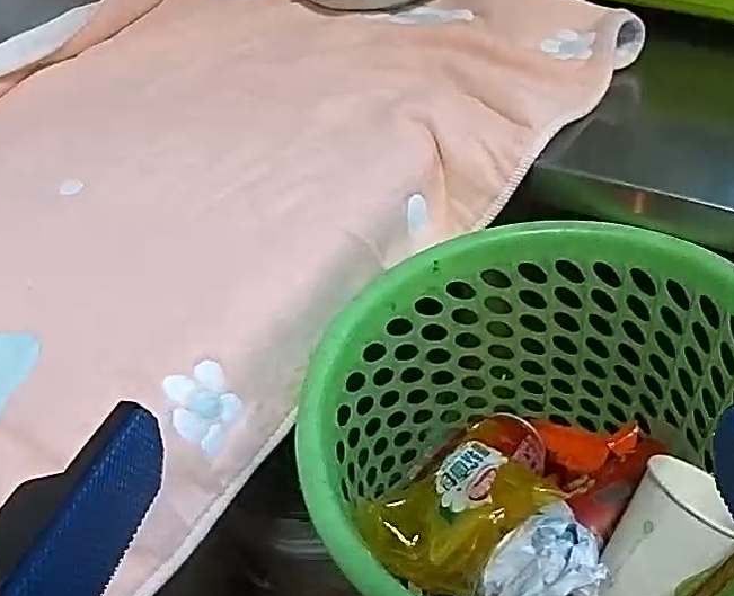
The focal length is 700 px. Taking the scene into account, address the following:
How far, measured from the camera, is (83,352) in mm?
330

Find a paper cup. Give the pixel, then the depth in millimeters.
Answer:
(666,535), 317 millimeters

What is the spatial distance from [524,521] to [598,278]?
0.537ft

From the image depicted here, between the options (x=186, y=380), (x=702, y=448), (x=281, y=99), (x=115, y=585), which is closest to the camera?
(x=115, y=585)

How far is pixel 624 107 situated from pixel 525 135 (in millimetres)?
91

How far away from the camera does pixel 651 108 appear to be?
0.442 m

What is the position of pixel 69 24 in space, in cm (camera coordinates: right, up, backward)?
(-32.4, 28.0, -65.2)

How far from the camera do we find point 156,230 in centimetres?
39.8

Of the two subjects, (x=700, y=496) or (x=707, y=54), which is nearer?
(x=700, y=496)

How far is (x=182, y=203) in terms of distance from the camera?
41.3 centimetres

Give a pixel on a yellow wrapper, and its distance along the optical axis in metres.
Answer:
(447, 507), 0.304 metres

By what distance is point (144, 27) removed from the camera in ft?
2.205

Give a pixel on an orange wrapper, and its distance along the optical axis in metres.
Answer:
(576, 451), 0.467 metres

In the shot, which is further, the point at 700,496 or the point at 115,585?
the point at 700,496

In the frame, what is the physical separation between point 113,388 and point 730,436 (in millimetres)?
274

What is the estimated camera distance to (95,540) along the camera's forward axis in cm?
9.1

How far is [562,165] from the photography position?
1.330 feet

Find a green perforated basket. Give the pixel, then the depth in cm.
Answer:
(554,287), 42.3 cm

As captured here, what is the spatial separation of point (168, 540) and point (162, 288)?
133 mm

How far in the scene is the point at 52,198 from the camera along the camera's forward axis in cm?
44.3

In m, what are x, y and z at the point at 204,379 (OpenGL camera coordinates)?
(-0.075, -0.038, -0.313)
